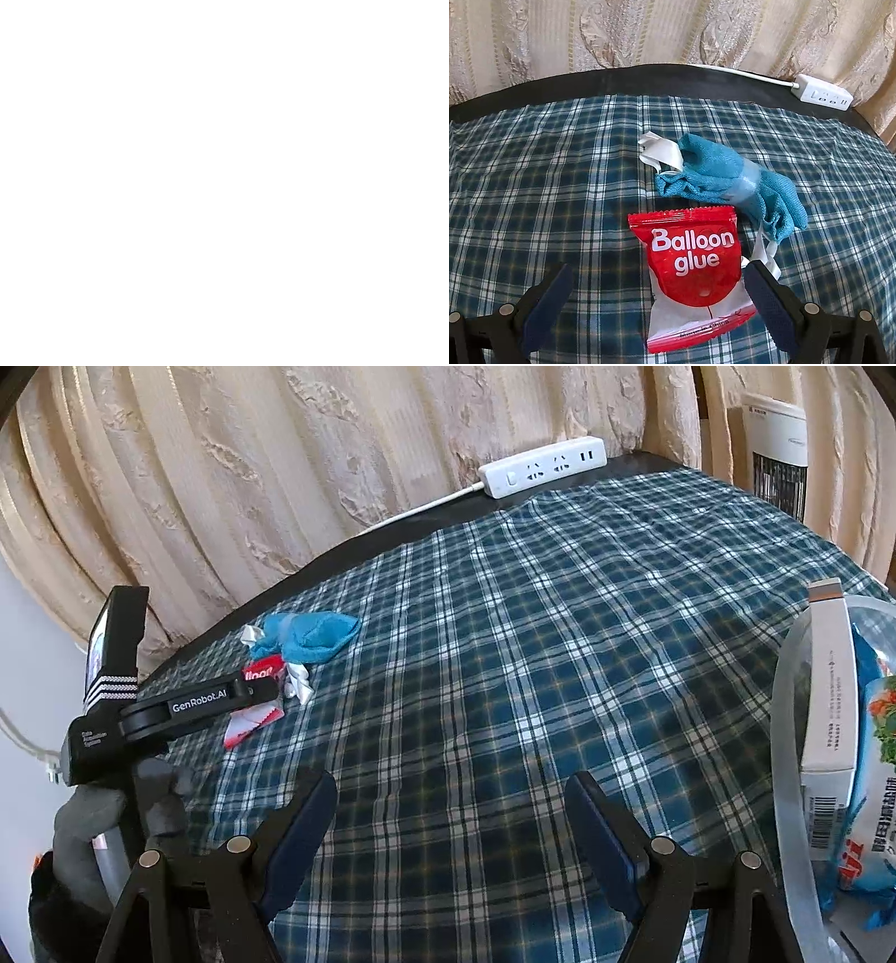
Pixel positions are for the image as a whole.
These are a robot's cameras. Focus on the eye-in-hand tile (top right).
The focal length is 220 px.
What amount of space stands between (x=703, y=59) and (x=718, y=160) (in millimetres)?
247

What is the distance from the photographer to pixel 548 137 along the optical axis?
0.188 m

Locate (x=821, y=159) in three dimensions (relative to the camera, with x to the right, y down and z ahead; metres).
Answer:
(0.180, -0.031, 0.220)

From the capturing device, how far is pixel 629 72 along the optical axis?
0.284m

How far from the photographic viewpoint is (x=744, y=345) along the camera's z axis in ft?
0.320

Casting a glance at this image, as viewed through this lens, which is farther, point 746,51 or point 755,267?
point 746,51

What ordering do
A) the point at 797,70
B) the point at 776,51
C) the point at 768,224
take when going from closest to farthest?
the point at 768,224
the point at 776,51
the point at 797,70

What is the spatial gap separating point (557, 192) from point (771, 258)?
0.517 ft

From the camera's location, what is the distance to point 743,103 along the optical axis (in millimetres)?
269

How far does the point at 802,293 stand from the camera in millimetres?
121

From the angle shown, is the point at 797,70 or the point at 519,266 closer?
the point at 519,266

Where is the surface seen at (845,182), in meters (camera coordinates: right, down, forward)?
(0.208, -0.005, 0.204)

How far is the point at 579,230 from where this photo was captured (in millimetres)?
133

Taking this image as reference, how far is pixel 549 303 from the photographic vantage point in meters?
0.069

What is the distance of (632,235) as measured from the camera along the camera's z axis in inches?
5.33

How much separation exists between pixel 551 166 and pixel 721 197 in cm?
13.8

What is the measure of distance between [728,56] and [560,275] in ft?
1.161
